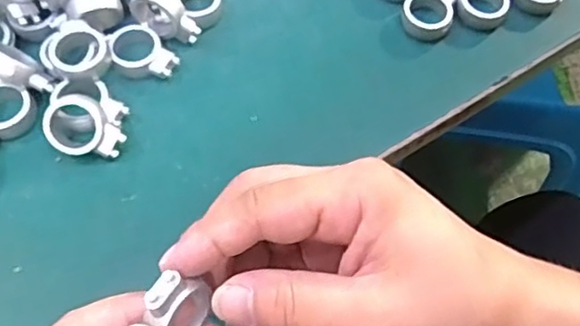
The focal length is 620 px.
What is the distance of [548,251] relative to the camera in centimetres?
57.2

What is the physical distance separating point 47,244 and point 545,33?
0.266 meters

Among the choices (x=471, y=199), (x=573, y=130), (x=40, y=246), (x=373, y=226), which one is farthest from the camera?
(x=471, y=199)

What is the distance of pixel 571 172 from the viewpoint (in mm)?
667

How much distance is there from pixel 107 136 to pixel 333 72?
111mm

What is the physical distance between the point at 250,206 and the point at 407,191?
5.3cm

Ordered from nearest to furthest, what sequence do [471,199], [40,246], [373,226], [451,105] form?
[373,226] < [40,246] < [451,105] < [471,199]

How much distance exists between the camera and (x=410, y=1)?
1.029 feet

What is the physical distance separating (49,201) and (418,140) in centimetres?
17.1

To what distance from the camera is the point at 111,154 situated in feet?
0.917

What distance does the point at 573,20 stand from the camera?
32.5cm

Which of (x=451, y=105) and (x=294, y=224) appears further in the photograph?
(x=451, y=105)

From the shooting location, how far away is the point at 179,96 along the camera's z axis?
29.7 cm

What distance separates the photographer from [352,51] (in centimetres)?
31.4

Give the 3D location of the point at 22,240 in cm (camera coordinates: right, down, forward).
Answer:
(-11.3, 3.3, 26.5)

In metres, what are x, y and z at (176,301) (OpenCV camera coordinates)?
(-0.038, 0.046, 0.208)

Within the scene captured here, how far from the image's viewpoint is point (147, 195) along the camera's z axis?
0.276 meters

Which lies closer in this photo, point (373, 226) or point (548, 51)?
point (373, 226)

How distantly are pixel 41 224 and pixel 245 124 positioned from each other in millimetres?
98

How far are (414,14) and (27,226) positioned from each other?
208 millimetres

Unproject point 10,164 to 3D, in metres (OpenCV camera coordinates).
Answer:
(-0.124, 0.001, 0.281)

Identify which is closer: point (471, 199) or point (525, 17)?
point (525, 17)

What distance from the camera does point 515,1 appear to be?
1.064 feet
